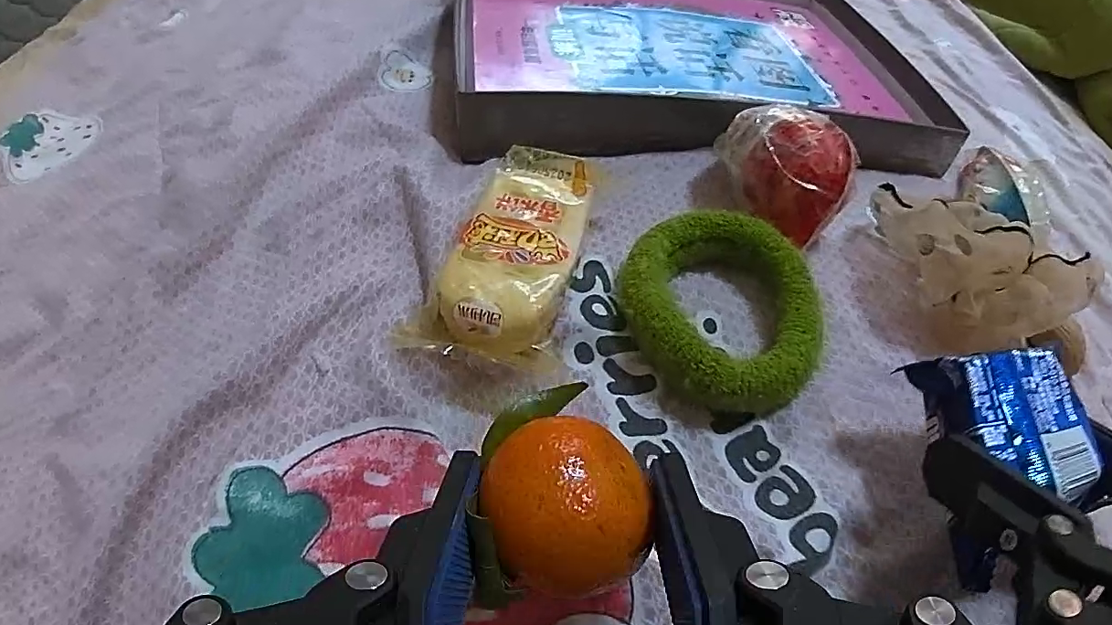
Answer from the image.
Width of the yellow snack greater than 7 centimetres? Answer yes or no. -> no
The yellow snack at column 513, row 266 is how far from the quilt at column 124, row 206? Roughly is fine. Say it as you would aloud. -> nineteen centimetres
depth check: the wrapped red ball vs the box, which is farther -> the box
